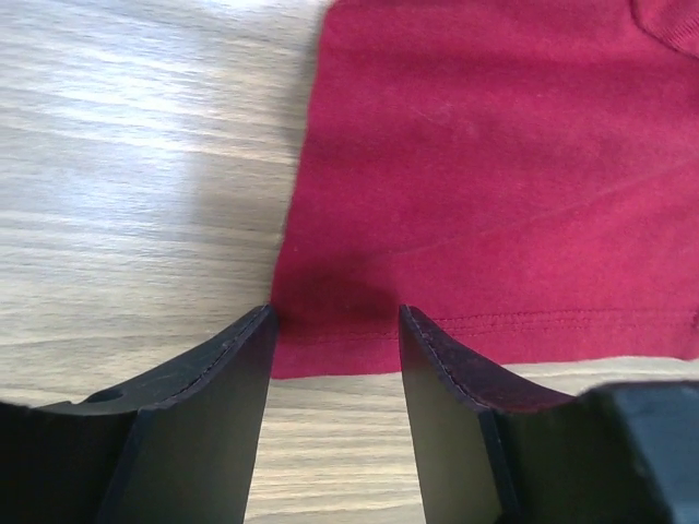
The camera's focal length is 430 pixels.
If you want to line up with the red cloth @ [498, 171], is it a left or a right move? Right
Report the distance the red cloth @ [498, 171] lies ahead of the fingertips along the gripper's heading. 2.6 centimeters
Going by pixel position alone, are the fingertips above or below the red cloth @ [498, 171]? Below
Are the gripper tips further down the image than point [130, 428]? No
